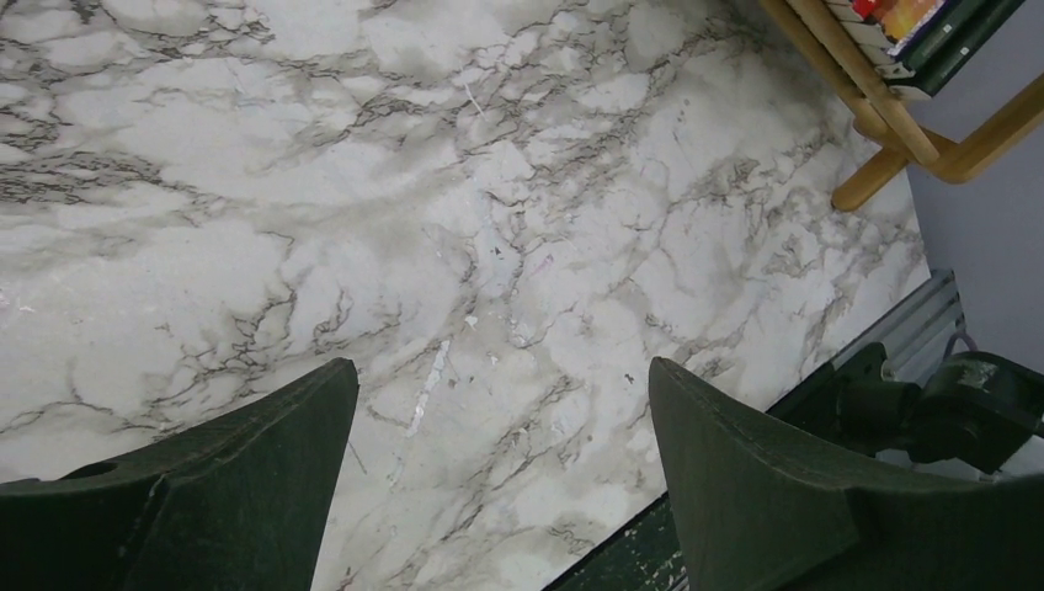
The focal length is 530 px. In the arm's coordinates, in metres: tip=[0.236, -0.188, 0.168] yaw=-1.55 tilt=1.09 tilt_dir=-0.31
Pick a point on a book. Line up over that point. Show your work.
Book: pixel (915, 89)
Where the gripper would land: (354, 367)
Offset right in the image ≈ 0.372 m
Offset up in the image ≈ 0.206 m
Image right, in the arm's axes = (cos(yaw), sin(yaw)) = (cos(-1.55), sin(-1.55)) = (0.021, -1.000)
Image up, in the arm's axes = (-sin(yaw), cos(yaw)) = (1.000, 0.021)
Move = offset right × image right + offset up × image up = 0.372 × (0.021, -1.000) + 0.206 × (1.000, 0.021) = (0.214, -0.368) m
New position = tip + move = (0.236, -0.188) + (0.214, -0.368) = (0.450, -0.556) m
Length of the move = √(0.214² + (-0.368)²) = 0.426 m
Lined up already (within 0.02 m)? 0.426 ≥ 0.02, so no
